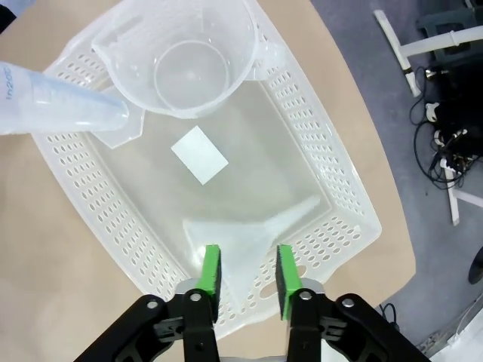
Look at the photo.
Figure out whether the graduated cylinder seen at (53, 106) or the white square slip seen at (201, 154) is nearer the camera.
The graduated cylinder.
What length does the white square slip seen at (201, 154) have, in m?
0.051m.
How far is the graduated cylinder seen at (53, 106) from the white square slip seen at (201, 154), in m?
0.169m.
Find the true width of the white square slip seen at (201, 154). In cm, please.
3.4cm.
